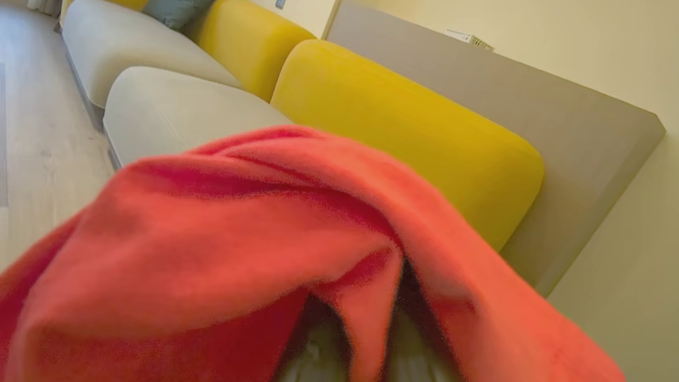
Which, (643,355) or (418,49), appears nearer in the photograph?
(643,355)

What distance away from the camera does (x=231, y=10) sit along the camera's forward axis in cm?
210.8

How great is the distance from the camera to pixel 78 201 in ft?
3.872

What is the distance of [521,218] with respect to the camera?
1.098 metres

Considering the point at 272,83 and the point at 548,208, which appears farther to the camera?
the point at 272,83

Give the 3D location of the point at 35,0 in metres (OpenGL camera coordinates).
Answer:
(-2.234, 1.399, -2.869)

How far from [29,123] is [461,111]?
4.989ft

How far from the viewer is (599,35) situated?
136.6 centimetres

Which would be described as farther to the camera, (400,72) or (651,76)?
(400,72)

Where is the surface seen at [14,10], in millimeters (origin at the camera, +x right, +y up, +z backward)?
(-2228, 1238, -2685)

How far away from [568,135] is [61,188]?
1.500 meters

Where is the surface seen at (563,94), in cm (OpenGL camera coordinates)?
(66.4, 28.6, -110.9)

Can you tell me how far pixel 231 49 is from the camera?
2031 millimetres

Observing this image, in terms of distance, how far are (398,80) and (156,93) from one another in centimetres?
75.7

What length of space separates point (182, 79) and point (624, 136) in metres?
1.398

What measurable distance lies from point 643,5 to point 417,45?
0.806m

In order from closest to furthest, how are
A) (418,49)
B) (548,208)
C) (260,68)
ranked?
(548,208), (418,49), (260,68)

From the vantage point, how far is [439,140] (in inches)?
42.78

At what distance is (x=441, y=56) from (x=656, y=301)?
3.482 feet

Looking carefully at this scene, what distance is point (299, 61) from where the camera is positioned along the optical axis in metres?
1.645

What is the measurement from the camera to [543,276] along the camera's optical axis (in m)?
1.106

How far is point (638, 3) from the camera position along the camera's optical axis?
1.273 meters

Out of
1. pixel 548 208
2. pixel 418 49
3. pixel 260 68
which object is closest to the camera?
pixel 548 208
